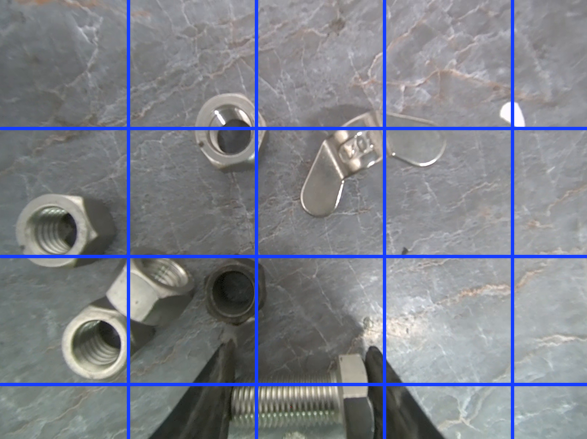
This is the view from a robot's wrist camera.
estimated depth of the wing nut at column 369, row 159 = 8 cm
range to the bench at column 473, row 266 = 10 cm
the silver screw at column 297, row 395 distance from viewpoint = 9 cm
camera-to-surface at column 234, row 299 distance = 9 cm
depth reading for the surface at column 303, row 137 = 10 cm
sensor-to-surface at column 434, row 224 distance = 10 cm
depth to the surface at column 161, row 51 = 10 cm
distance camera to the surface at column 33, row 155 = 10 cm
